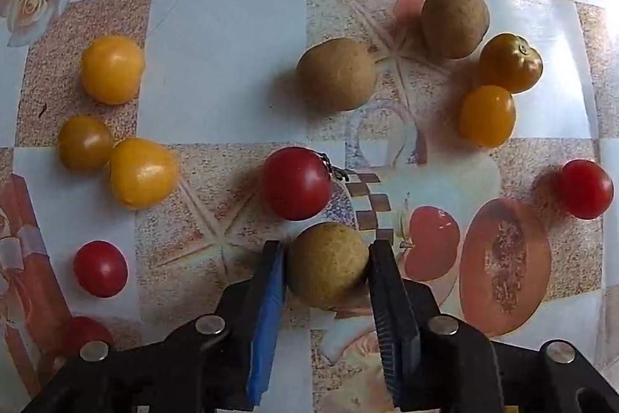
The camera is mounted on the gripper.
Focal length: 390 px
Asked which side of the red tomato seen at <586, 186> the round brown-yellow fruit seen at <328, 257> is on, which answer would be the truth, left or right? left
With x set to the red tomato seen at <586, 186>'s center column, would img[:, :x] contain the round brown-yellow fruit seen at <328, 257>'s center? yes
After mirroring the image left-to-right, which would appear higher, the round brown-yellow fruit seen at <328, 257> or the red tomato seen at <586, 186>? the red tomato
